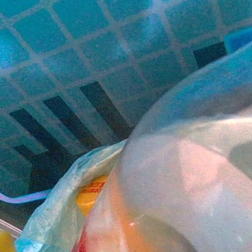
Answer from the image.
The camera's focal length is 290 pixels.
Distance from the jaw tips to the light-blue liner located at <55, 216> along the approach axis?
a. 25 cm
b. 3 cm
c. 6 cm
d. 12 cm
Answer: c. 6 cm
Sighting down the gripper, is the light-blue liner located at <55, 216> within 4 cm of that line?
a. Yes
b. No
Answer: b. No
